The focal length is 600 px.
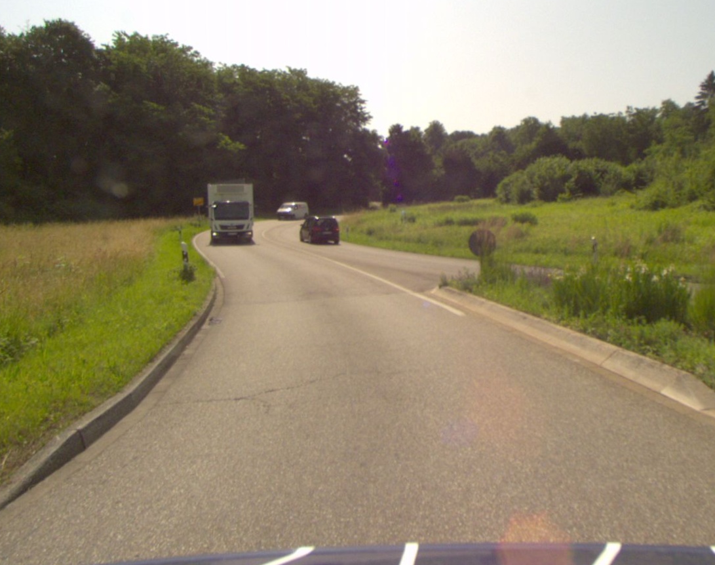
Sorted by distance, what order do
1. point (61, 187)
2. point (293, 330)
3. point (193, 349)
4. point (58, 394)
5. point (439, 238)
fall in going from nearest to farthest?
point (58, 394), point (193, 349), point (293, 330), point (439, 238), point (61, 187)

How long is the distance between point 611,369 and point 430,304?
229 inches

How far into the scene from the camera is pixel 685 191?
31371mm

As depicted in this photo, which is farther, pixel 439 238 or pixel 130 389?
pixel 439 238

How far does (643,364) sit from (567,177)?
48.3 metres

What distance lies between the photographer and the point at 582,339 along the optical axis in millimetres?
6993

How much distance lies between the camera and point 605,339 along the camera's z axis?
6703 millimetres

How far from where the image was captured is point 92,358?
7843 millimetres

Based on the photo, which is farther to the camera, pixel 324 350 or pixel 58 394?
pixel 324 350

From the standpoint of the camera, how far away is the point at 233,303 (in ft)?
43.8

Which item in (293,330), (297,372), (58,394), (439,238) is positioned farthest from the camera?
(439,238)

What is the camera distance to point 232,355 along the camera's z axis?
27.0ft

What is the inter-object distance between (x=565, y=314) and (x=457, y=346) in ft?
5.68

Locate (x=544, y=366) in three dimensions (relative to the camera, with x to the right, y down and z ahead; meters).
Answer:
(2.09, 0.91, 6.47)

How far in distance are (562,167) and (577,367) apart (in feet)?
160

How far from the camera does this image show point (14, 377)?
23.3 ft

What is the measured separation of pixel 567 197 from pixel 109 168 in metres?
49.5

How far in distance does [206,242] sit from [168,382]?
1202 inches

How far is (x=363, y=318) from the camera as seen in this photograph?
34.6 feet

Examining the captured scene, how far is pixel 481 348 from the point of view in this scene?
7.47 metres

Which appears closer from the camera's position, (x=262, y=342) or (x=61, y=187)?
(x=262, y=342)

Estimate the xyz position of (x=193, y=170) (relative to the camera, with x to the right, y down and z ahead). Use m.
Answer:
(-18.73, -13.20, 71.33)

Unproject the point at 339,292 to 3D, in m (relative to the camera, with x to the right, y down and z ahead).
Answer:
(-0.33, 0.20, 14.30)
